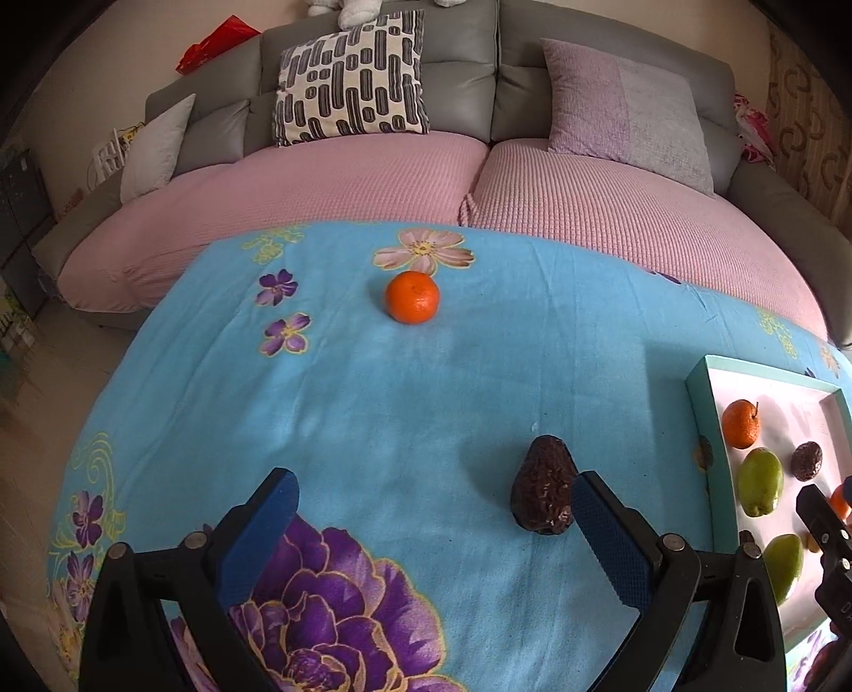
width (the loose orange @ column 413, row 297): 3.7 cm.
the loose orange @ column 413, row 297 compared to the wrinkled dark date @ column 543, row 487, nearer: The wrinkled dark date.
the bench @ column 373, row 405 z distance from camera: 18.9 cm.
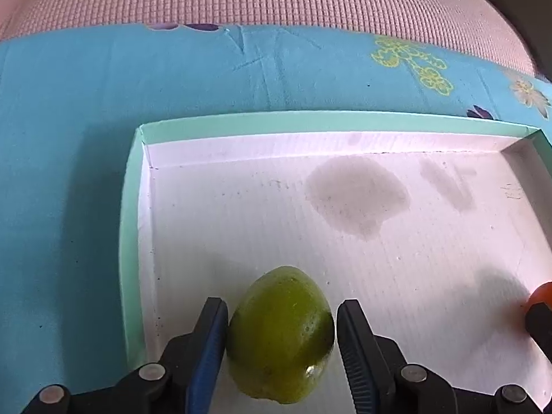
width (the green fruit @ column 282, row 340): 3.5 cm.
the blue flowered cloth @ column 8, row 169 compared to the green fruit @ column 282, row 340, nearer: The green fruit.
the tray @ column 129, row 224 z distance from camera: 12.2 cm.
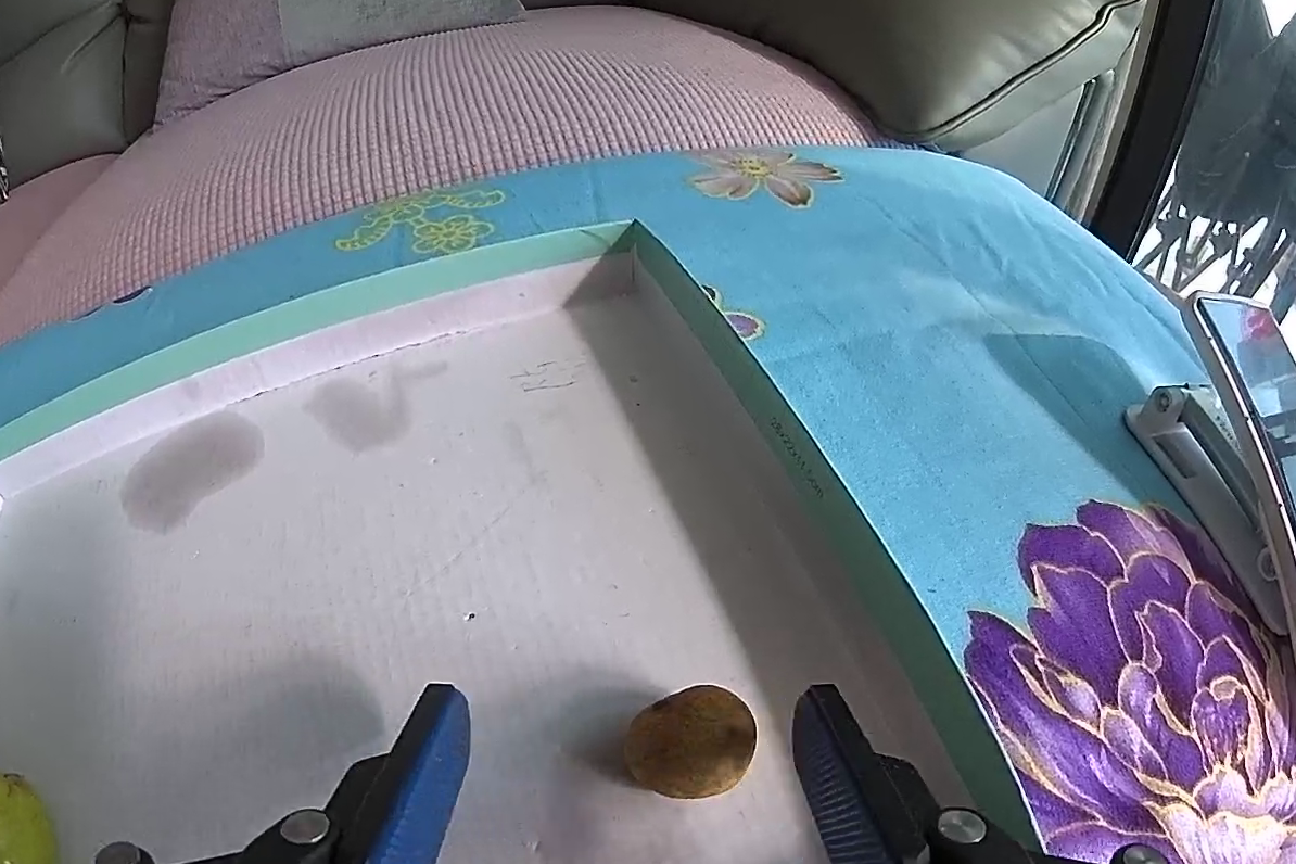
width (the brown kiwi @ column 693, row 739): 2.6 cm.
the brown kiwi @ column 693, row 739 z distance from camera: 12.0 cm.
